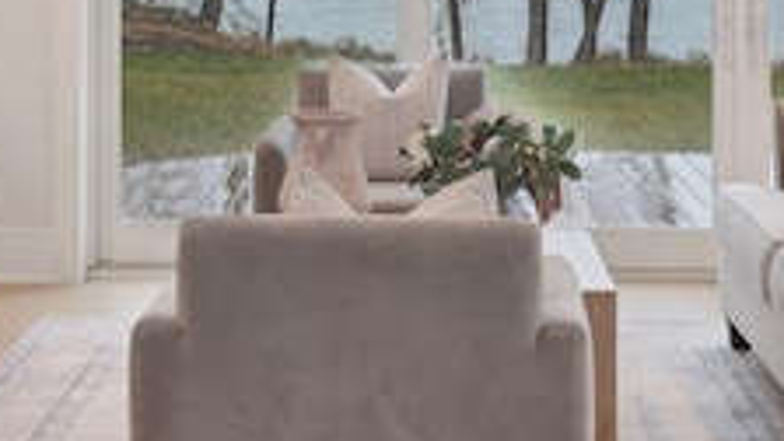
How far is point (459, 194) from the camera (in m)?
4.008
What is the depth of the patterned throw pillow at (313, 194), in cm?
387.7
